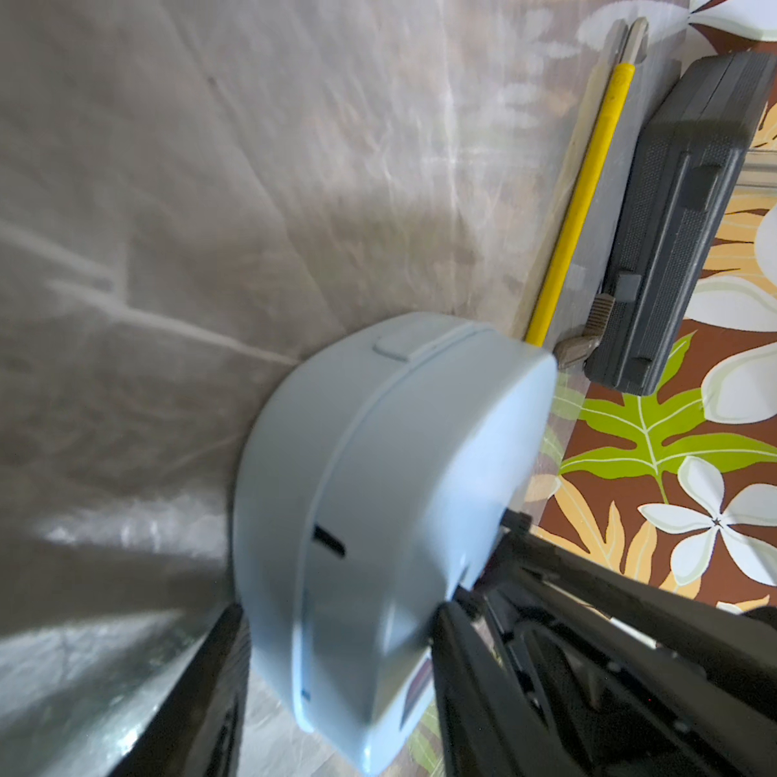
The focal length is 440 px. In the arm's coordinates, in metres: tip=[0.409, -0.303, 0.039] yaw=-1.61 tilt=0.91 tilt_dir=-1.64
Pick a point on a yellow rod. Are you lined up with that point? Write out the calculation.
Yellow rod: pixel (623, 74)
Spot straight below the gripper: (339, 631)
Offset right in the image ≈ 0.236 m
Offset up in the image ≈ 0.114 m
Image right, in the arm's axes = (cos(yaw), sin(yaw)) = (cos(-1.61), sin(-1.61)) = (-0.039, -0.999)
Image up, in the arm's axes = (-sin(yaw), cos(yaw)) = (0.999, -0.039)
Move = offset right × image right + offset up × image up = 0.236 × (-0.039, -0.999) + 0.114 × (0.999, -0.039) = (0.105, -0.240) m
Target = tip + move = (0.409, -0.303) + (0.105, -0.240) = (0.514, -0.543) m
Length of the move = √(0.105² + (-0.240)²) = 0.262 m
Lined up (within 0.02 m)? 0.262 ≥ 0.02, so no
